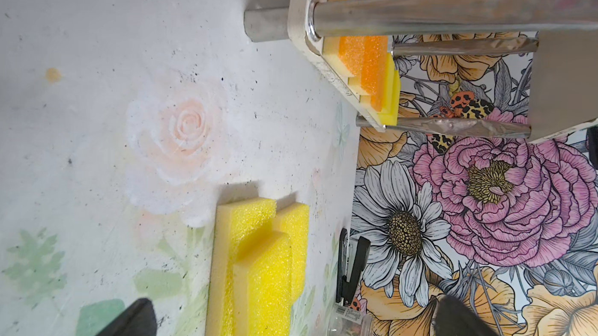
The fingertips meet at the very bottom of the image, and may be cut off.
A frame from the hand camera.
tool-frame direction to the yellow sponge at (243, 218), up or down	down
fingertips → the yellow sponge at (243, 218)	0.16 m
